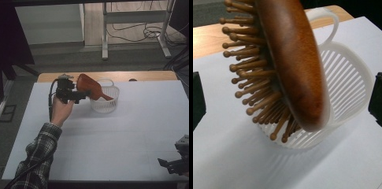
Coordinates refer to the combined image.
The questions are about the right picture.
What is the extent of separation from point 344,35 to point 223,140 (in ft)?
1.256

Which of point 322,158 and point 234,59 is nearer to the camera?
point 322,158

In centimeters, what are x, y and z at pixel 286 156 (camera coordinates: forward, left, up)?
(22.0, 0.2, -8.1)

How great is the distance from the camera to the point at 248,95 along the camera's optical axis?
0.824 ft

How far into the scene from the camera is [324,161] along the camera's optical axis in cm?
23.3

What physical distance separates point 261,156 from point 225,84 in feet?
0.389

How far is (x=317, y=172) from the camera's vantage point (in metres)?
0.222

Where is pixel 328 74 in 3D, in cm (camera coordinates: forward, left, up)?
(26.3, -6.2, 3.0)

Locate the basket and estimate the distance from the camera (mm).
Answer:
(349, 90), 239 mm

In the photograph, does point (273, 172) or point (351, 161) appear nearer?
point (273, 172)

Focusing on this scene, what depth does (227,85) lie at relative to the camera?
0.253m

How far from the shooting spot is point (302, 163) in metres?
0.222

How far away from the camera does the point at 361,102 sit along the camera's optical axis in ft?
0.649

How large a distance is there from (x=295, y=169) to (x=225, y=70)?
0.590 ft

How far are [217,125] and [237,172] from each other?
0.207 ft

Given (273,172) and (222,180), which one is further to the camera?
(273,172)

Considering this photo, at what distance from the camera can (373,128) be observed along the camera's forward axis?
0.292 m

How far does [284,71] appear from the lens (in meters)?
0.056
